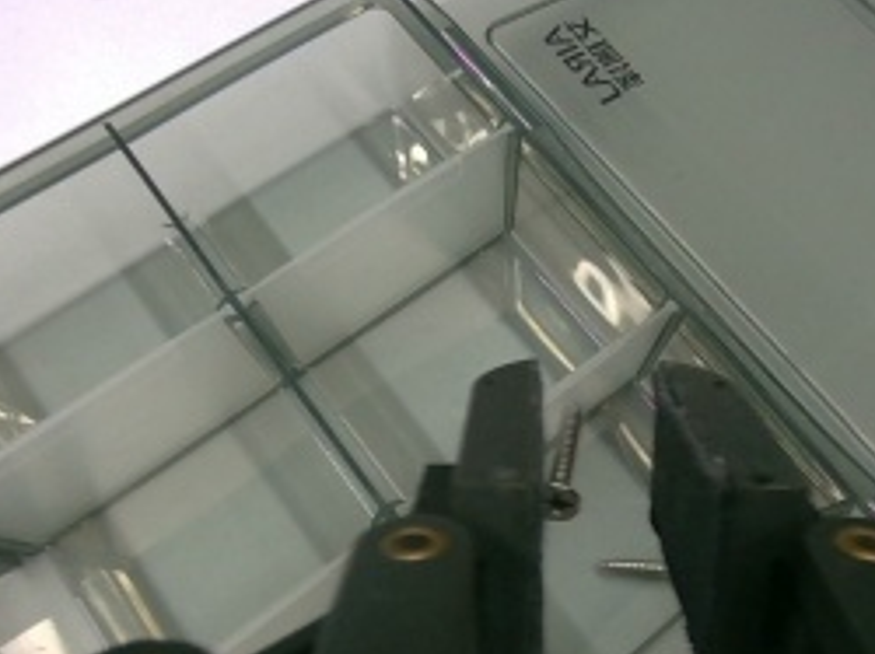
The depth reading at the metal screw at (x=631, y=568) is sixteen centimetres.
